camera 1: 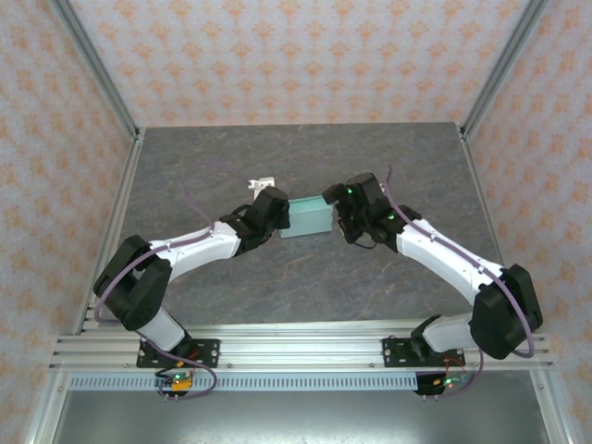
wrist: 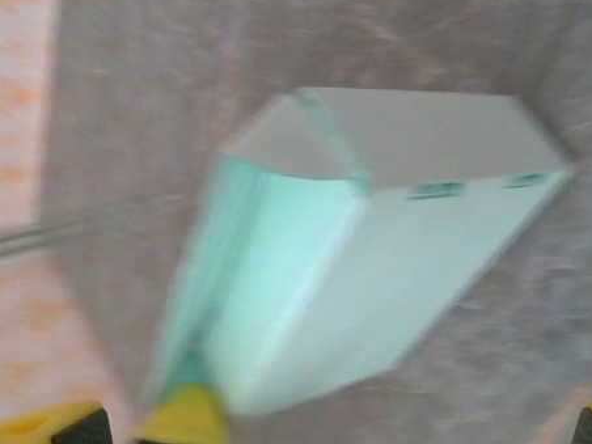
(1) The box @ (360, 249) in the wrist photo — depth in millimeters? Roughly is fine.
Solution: 160 mm.
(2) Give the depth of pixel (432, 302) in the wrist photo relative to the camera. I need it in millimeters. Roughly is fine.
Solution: 231 mm.
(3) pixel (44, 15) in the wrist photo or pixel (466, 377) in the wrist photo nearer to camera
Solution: Pixel (466, 377) in the wrist photo.
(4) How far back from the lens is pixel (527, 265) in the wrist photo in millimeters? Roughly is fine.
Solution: 211 mm.
